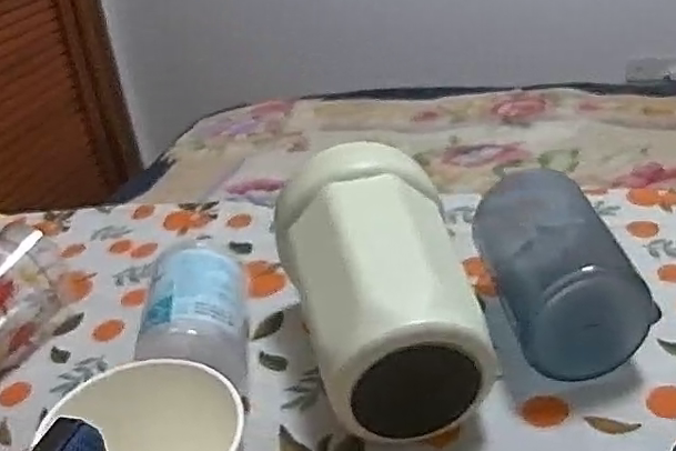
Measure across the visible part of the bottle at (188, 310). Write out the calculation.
True span ~ 4.9 cm
Edges: (149, 299), (247, 326)
Span in the image = sqrt((247 - 149)**2 + (326 - 299)**2) = 102 px
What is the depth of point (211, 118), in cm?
154.0
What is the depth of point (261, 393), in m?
0.325
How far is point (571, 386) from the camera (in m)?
0.302
